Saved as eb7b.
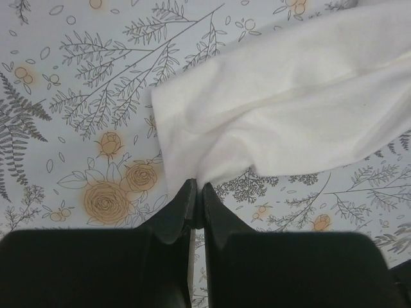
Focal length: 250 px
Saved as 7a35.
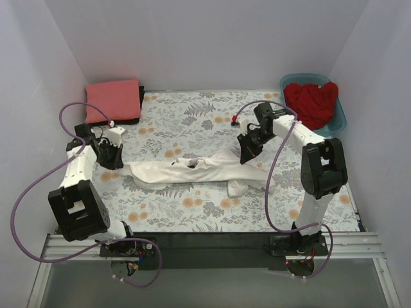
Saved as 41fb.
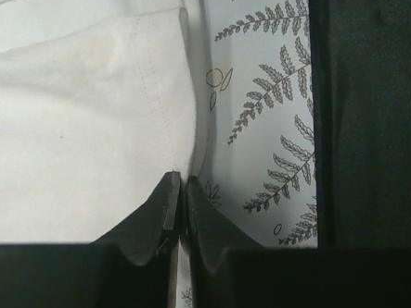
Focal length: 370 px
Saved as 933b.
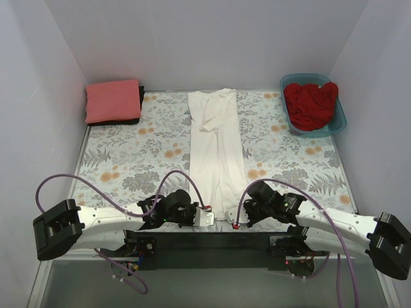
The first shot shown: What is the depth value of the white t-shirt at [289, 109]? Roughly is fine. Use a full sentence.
The z-distance from the camera to the white t-shirt at [289, 109] is 0.20 m.

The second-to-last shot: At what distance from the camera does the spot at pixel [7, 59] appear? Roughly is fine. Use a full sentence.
The z-distance from the camera to the spot at pixel [7, 59] is 0.16 m.

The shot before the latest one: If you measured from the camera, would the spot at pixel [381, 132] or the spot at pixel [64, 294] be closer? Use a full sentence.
Of the spot at pixel [381, 132] and the spot at pixel [64, 294], nearest the camera position is the spot at pixel [64, 294].

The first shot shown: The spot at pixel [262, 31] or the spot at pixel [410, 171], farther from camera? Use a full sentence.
Depth comparison of the spot at pixel [262, 31] and the spot at pixel [410, 171]: the farther is the spot at pixel [410, 171].

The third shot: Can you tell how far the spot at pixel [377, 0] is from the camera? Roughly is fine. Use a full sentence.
The spot at pixel [377, 0] is at a depth of 0.14 m.

